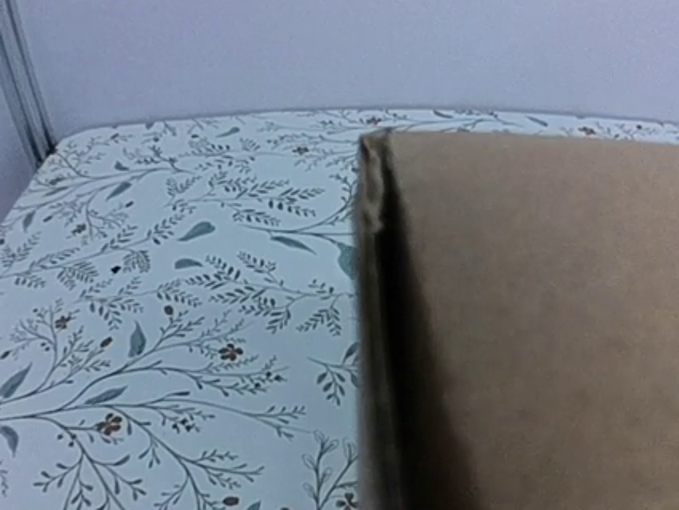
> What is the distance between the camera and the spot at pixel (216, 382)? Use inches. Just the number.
12.8
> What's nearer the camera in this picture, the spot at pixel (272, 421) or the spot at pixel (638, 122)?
spot at pixel (272, 421)
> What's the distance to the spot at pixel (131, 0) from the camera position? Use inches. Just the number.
20.1
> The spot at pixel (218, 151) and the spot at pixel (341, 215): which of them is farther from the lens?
spot at pixel (218, 151)
